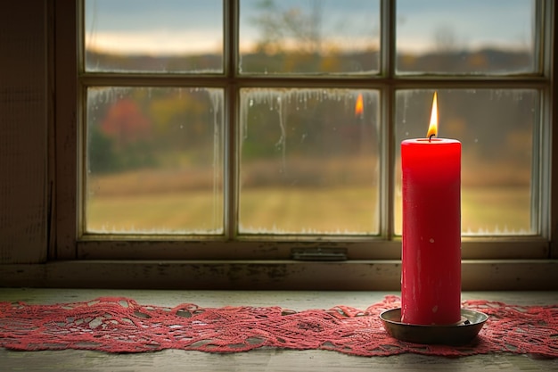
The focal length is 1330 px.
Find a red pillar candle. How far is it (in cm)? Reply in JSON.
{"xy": [431, 230], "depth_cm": 148.1}
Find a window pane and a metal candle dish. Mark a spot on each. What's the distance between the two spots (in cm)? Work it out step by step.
Window pane: at (154, 161), depth ≈ 180.8 cm
Metal candle dish: at (434, 330), depth ≈ 147.5 cm
Gap in the image plane ≈ 39.3 cm
Depth gap = 180.8 - 147.5 = 33.3 cm
Distance = sqrt(gap in the image plane^2 + depth gap^2) = sqrt(39.3^2 + 33.3^2) = 51.5 cm
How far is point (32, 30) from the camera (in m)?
1.762
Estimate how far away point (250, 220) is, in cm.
181.6
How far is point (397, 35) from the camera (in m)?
1.803
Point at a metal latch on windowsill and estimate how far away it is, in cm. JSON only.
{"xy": [319, 253], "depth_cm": 179.6}
